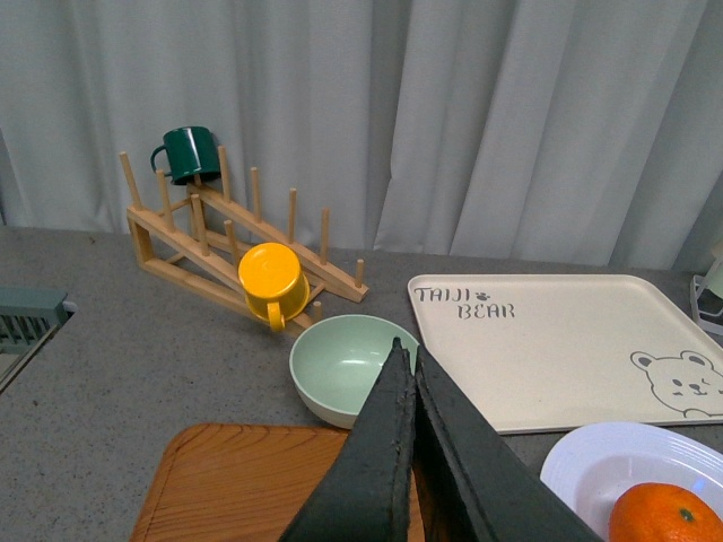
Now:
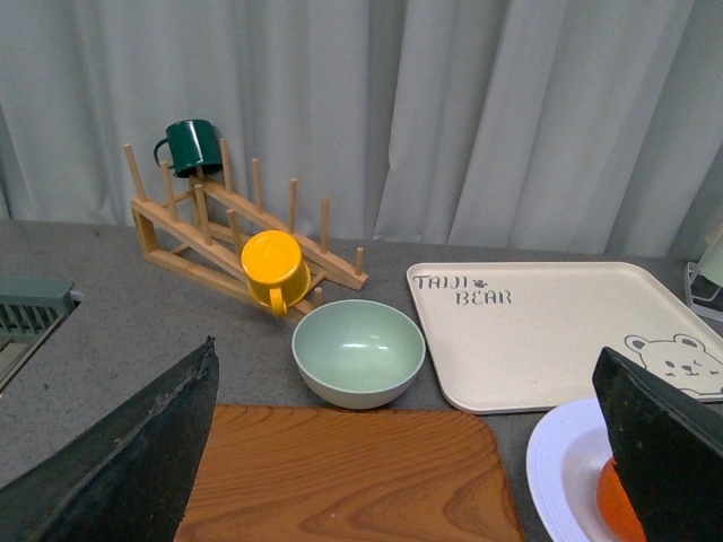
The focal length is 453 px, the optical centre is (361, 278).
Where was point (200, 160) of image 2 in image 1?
[198, 168]
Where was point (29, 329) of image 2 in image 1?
[21, 339]
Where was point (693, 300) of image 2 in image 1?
[699, 315]
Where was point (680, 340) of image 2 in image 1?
[687, 357]
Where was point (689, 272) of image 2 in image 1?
[695, 286]
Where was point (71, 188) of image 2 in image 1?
[67, 194]
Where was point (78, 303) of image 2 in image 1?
[71, 313]
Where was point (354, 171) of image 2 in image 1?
[355, 180]
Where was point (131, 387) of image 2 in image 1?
[123, 404]
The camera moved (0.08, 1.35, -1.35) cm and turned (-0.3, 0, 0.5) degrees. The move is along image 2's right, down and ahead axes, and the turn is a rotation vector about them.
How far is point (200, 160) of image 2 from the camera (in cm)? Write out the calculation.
Match in image 1: (198, 168)
Lens distortion: small
With the camera's turn undone = (198, 168) rotated by (0.3, 0, -0.5) degrees = (197, 167)
Shift in y = 167 - 160 = 7 px, too small to triangulate
Estimated depth: about 64.5 cm
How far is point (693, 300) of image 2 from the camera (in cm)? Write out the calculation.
Match in image 1: (699, 315)
Lens distortion: small
With the camera's turn undone = (699, 315) rotated by (0.3, 0, -0.5) degrees = (699, 310)
Shift in y = 310 - 300 = 10 px
Pixels from centre = 310 - 278 = 32 px
Depth = (focal length * move down - pixels from centre * move ahead) / shift = (453 * 1.35 - 32 * (-1.35)) / 10 = (611.55 - (-43.2)) / 10 = 654.75 / 10 = 65.5 cm
